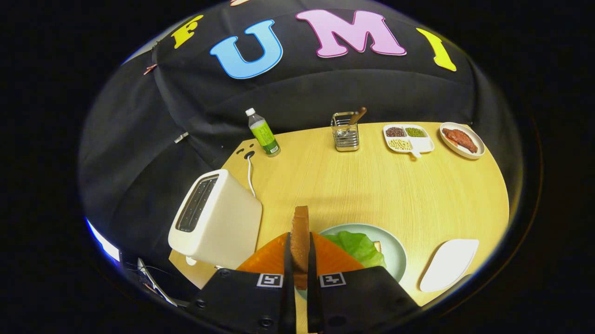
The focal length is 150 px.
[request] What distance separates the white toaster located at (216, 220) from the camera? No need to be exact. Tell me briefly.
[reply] Looks like 8 inches.
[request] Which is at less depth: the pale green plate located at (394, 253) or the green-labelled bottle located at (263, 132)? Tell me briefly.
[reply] Closer: the pale green plate
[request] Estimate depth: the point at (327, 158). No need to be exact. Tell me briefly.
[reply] The camera is 18 inches from the point at (327, 158).
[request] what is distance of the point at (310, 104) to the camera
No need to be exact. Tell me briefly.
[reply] I'd estimate 22 inches.
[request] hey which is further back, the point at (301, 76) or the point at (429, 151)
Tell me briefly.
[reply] It would be the point at (301, 76).
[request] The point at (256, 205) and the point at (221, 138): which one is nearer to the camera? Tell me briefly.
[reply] the point at (256, 205)
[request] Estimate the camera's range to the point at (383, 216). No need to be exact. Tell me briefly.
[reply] 11 inches, roughly.
